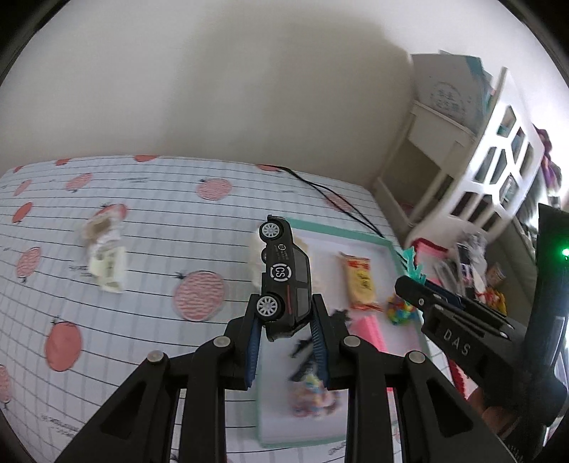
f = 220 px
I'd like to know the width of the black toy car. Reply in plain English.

Close to 1.0 in.

